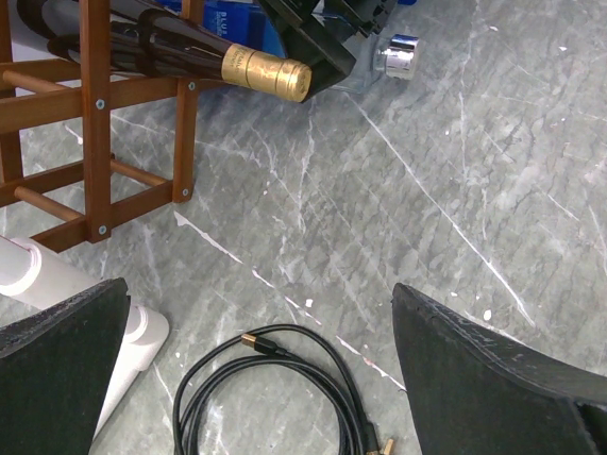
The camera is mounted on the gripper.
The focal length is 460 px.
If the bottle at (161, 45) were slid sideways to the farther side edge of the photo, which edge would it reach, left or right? right
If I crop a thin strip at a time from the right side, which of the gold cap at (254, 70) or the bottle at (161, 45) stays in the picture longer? the bottle
